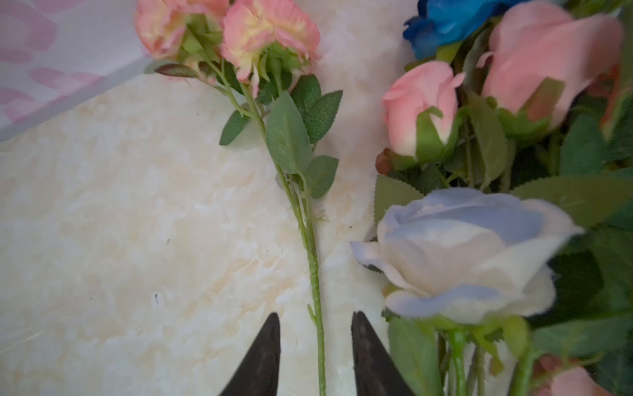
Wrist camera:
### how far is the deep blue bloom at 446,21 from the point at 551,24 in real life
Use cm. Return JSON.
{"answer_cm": 5.0}

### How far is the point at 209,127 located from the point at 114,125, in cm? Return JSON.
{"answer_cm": 11.2}

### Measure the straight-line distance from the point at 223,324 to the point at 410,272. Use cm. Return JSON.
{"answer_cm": 16.9}

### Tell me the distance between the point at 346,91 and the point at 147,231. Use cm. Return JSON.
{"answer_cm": 22.2}

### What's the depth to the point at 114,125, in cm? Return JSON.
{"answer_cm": 23.2}

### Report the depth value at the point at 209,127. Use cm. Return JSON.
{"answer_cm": 21.3}

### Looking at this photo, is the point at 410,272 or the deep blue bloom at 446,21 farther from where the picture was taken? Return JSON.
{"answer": "deep blue bloom at 446,21"}

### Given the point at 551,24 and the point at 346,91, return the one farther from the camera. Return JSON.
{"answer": "point at 346,91"}

